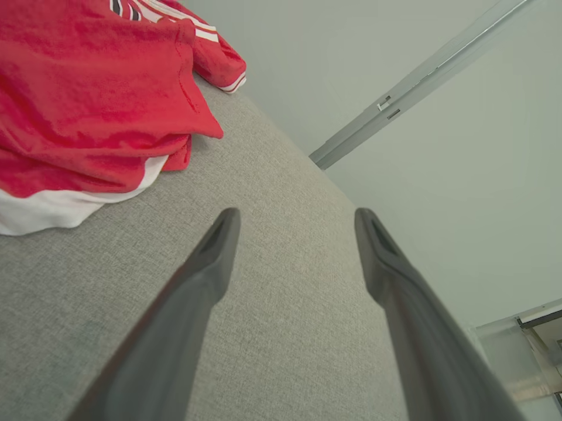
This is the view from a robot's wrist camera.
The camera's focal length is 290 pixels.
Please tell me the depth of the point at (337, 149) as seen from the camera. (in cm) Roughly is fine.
Maybe 79 centimetres.
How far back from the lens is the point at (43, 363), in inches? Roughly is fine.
5 inches.
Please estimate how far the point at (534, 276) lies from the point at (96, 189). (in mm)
I get 1277 millimetres.
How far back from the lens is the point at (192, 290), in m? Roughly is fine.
About 0.07 metres.
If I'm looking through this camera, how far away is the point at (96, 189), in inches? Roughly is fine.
About 6 inches.
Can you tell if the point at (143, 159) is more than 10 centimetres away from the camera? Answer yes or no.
yes
